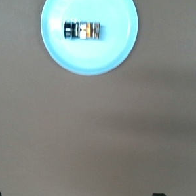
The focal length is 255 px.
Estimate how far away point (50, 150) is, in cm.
57.1
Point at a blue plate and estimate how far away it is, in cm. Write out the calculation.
Position in the image: (111, 56)
Endpoints: (40, 23), (138, 23)
Apparent size = 138 − 40 = 98 px
Actual size ≈ 18.6 cm
Depth = focal length × actual size / apparent size = 255 × 18.6 / 98 = 48.4 cm
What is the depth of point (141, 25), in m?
0.498
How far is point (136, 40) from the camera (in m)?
0.506
